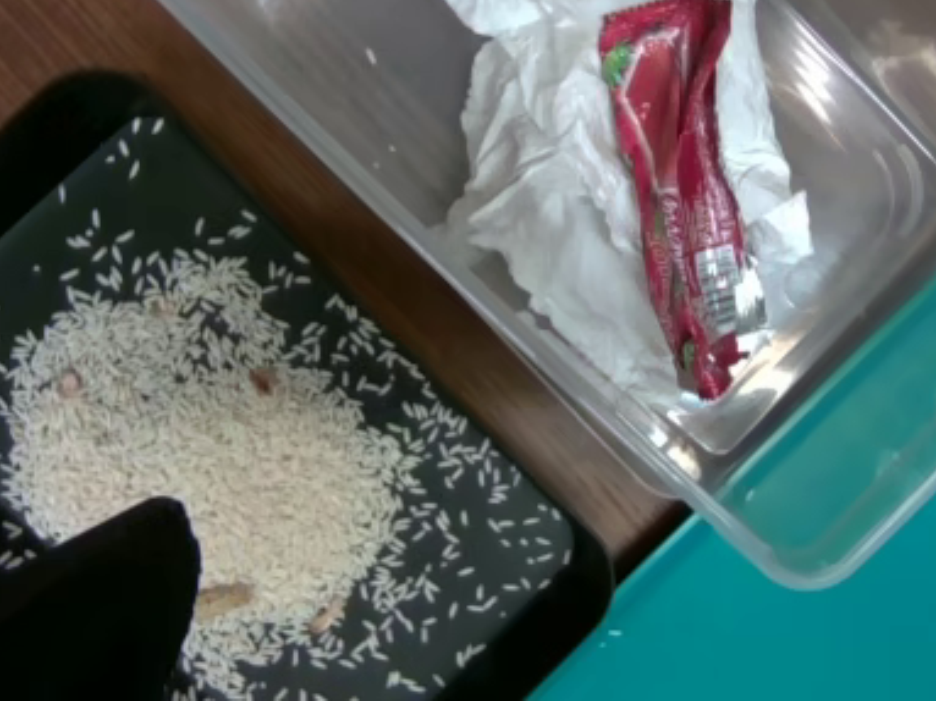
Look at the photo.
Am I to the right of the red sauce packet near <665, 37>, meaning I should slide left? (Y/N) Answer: N
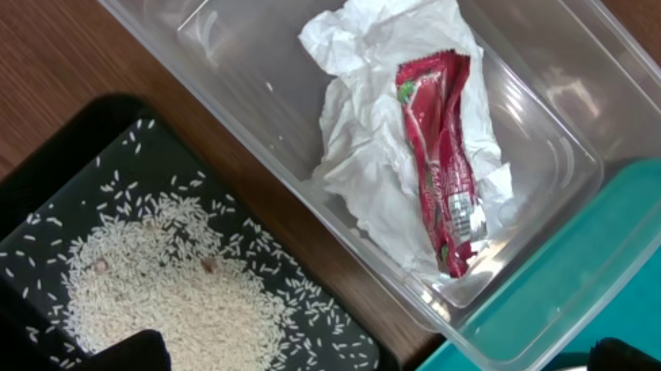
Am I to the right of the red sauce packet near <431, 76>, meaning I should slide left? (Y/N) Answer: N
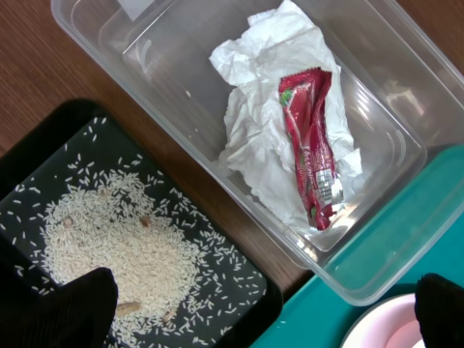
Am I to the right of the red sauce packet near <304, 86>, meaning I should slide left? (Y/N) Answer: N
